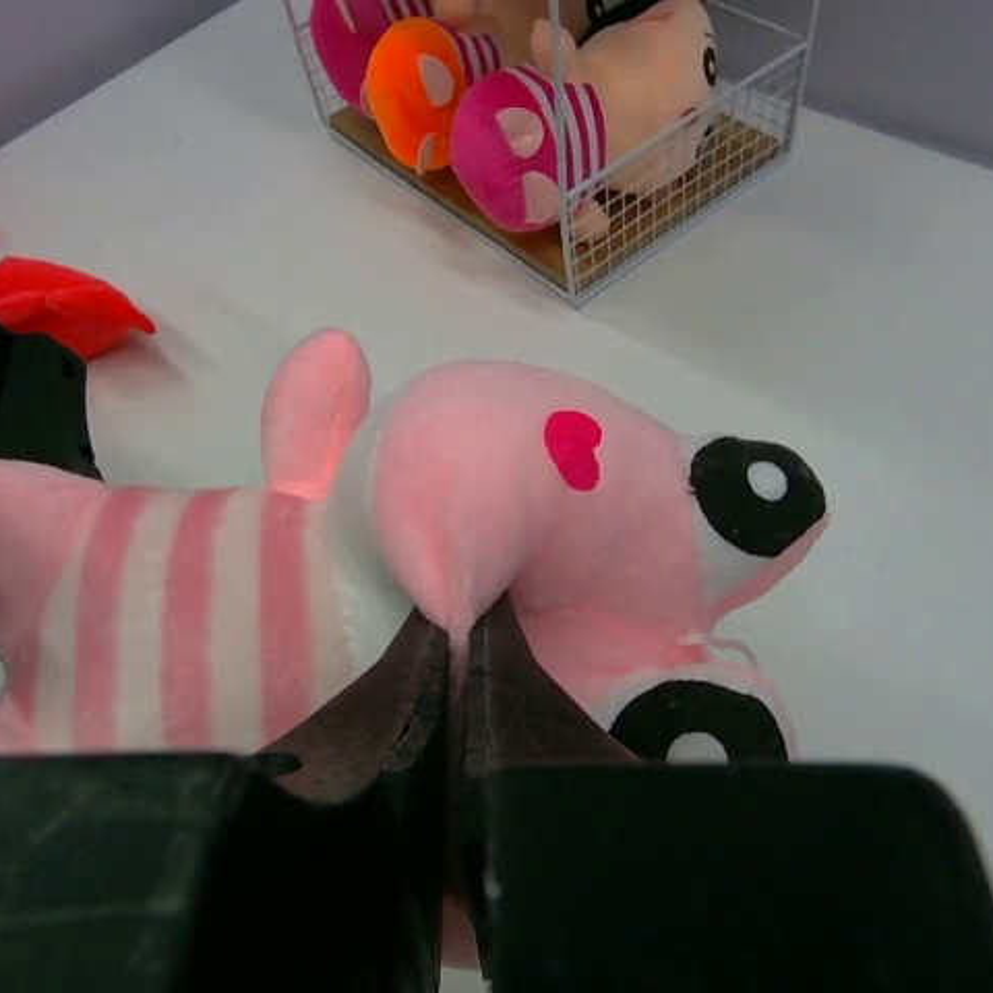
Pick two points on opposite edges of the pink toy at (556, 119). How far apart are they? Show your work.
Real size ≈ 15.7 cm
Edges: (452, 154), (715, 67)
Size in the image = √((715 − 452)² + (154 − 67)²) = 277 px
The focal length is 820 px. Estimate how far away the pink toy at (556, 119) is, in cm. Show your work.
Distance from the camera = focal length × real size ÷ size in the image = 820 × 15.7 ÷ 277 = 46.5 cm
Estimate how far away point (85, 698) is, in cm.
15.7
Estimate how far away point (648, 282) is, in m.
0.508
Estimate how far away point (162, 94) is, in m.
0.729
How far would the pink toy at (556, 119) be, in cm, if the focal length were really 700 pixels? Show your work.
Distance from the camera = focal length × real size ÷ size in the image = 700 × 15.7 ÷ 277 = 39.7 cm
